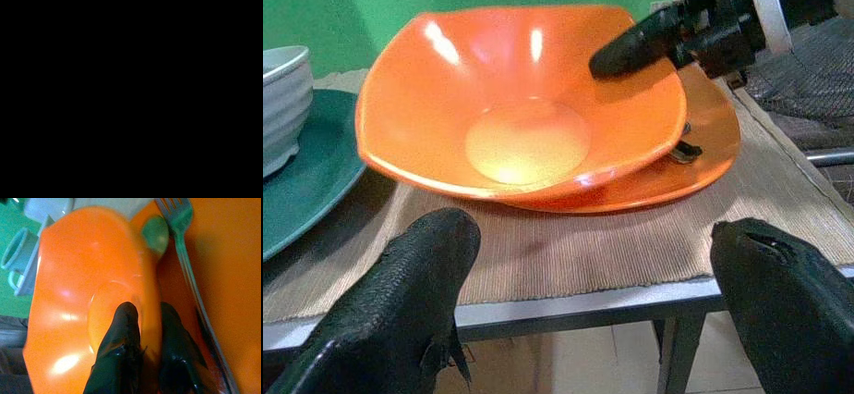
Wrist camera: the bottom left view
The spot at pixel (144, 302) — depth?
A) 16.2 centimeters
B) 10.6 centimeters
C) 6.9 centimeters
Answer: C
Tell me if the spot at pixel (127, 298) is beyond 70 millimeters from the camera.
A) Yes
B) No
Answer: A
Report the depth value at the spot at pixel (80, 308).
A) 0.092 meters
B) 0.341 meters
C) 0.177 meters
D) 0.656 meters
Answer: C
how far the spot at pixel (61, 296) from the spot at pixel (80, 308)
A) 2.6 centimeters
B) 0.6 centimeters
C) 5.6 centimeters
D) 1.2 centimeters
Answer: A
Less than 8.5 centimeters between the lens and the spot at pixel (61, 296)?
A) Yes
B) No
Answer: B
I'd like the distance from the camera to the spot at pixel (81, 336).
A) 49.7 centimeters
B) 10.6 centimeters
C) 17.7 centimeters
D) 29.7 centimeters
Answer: C
